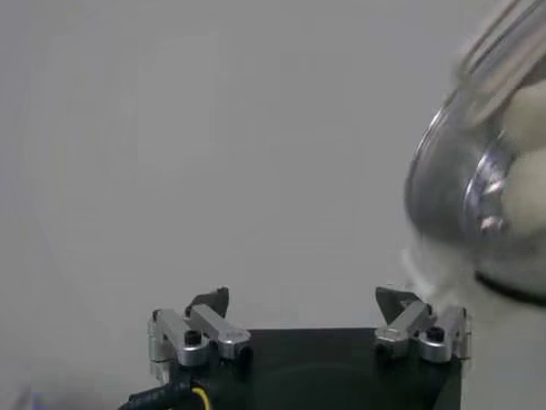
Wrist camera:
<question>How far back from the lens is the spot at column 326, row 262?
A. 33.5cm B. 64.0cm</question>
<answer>B</answer>
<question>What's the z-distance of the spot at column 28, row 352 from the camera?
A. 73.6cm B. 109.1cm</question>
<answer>A</answer>
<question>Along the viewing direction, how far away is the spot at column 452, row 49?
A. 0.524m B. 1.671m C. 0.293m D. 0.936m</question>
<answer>A</answer>
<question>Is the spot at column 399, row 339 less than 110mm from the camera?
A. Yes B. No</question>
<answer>B</answer>
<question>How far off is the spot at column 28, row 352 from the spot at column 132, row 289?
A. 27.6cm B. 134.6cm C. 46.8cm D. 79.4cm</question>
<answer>A</answer>
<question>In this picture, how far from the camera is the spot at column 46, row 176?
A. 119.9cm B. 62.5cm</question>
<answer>B</answer>
